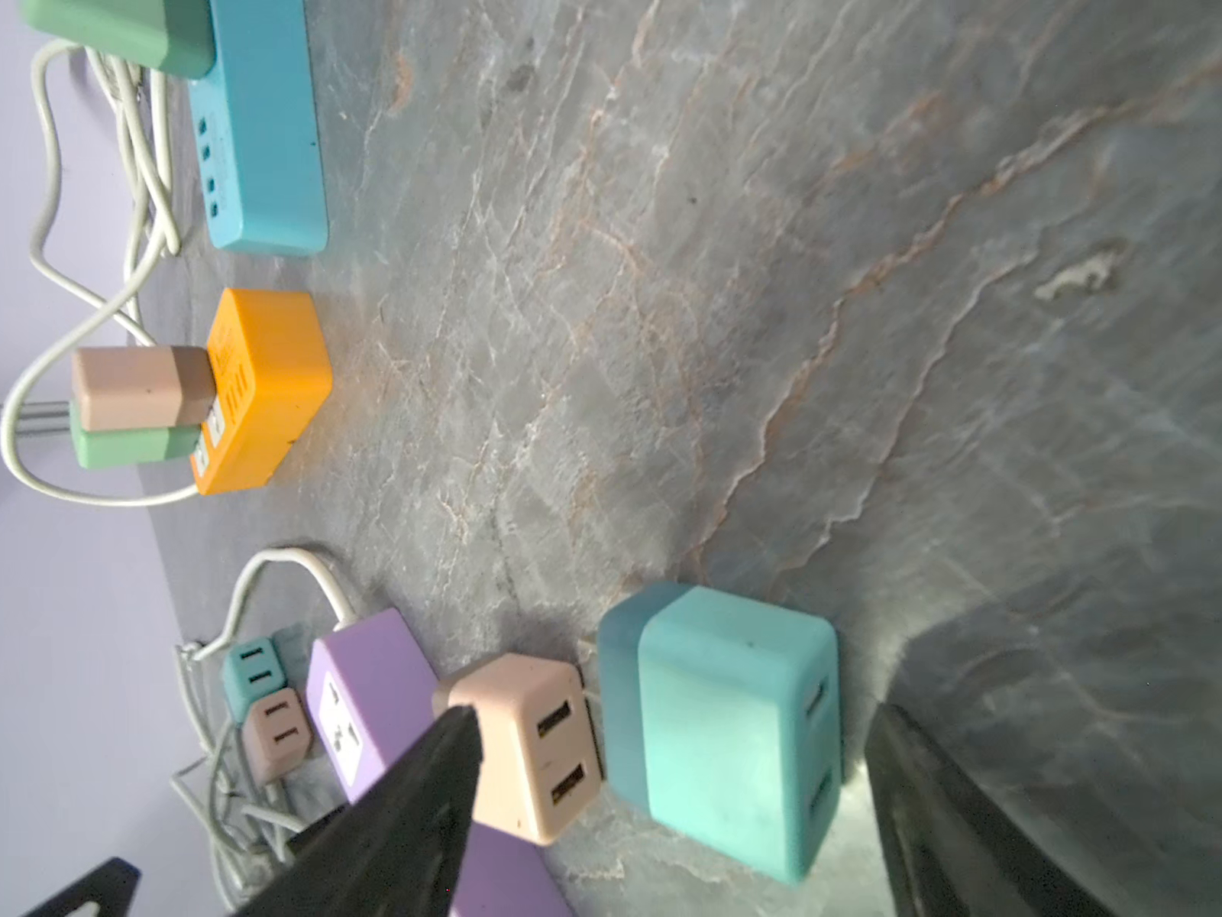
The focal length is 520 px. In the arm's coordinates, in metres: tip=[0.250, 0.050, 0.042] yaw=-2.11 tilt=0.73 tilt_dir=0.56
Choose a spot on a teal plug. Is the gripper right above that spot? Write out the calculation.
Teal plug: at (723, 730)
Spot straight below the gripper: (677, 724)
Gap right in the image ≈ 0.010 m
Gap up in the image ≈ 0.003 m
Image right, in the arm's axes = (cos(yaw), sin(yaw)) = (cos(-2.11), sin(-2.11)) = (-0.513, -0.858)
Image up, in the arm's axes = (-sin(yaw), cos(yaw)) = (0.858, -0.513)
Move = gap right × image right + gap up × image up = 0.010 × (-0.513, -0.858) + 0.003 × (0.858, -0.513) = (-0.003, -0.010) m
Target = tip + move = (0.250, 0.050) + (-0.003, -0.010) = (0.247, 0.040) m
Distance to move = √((-0.003)² + (-0.010)²) = 0.010 m
Lined up (within 0.02 m)? 0.010 < 0.02, so yes
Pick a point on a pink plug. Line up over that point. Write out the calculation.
Pink plug: at (525, 738)
Spot straight below the gripper: (677, 724)
Gap right in the image ≈ -0.053 m
Gap up in the image ≈ -0.030 m
Image right, in the arm's axes = (cos(yaw), sin(yaw)) = (cos(-2.11), sin(-2.11)) = (-0.513, -0.858)
Image up, in the arm's axes = (-sin(yaw), cos(yaw)) = (0.858, -0.513)
Move = gap right × image right + gap up × image up = -0.053 × (-0.513, -0.858) + (-0.030) × (0.858, -0.513) = (0.001, 0.061) m
Target = tip + move = (0.250, 0.050) + (0.001, 0.061) = (0.251, 0.111) m
Distance to move = √(0.001² + 0.061²) = 0.061 m
Lined up to begin with (within 0.02 m)? 0.061 ≥ 0.02, so no
